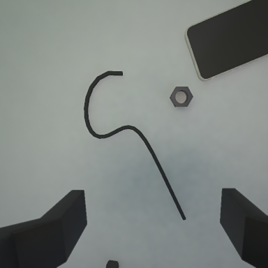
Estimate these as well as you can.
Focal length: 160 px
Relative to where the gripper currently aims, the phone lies 116 mm right and 147 mm up.
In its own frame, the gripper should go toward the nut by 46 mm right and 74 mm up.
